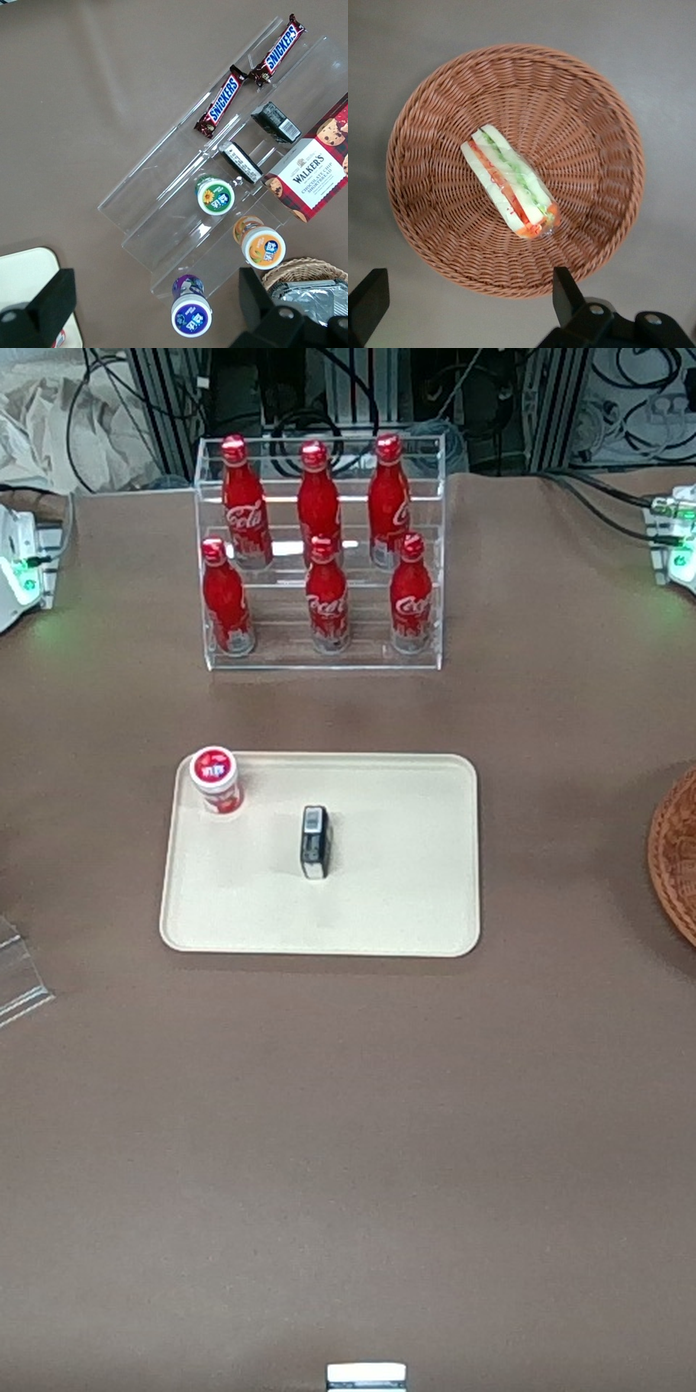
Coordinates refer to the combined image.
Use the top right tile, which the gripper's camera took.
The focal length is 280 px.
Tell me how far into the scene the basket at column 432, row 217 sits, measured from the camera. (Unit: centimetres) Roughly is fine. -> I'd estimate 36 centimetres.
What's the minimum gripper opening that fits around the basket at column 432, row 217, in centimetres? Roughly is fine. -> Best guess: 29 centimetres.
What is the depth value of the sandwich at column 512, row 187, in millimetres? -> I'd estimate 267 millimetres.
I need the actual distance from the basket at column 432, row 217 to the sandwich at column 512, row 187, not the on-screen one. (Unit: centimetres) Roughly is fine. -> Looks like 15 centimetres.
